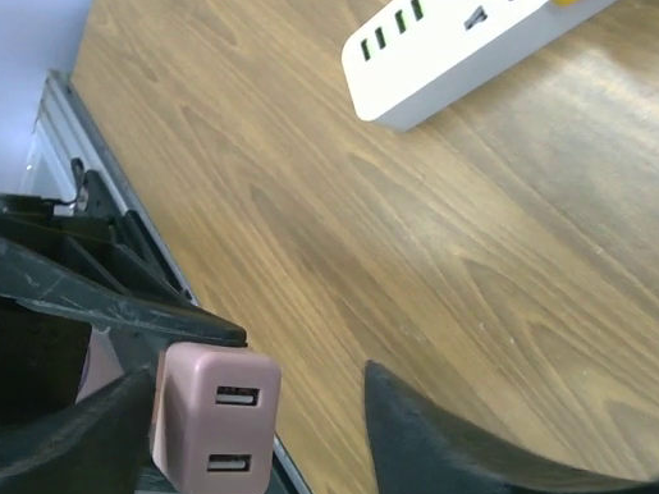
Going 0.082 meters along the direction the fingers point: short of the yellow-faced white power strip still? yes
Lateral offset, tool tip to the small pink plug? 0.010 meters left
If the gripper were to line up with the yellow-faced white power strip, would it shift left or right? right
